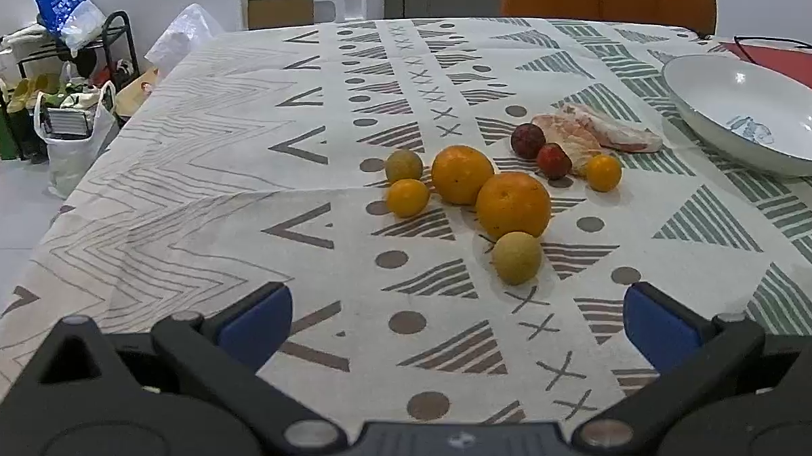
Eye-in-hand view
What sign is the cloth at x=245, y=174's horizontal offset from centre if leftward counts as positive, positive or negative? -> Positive.
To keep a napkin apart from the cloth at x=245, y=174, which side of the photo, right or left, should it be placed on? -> Right.
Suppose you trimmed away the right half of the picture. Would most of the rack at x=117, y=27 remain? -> Yes.
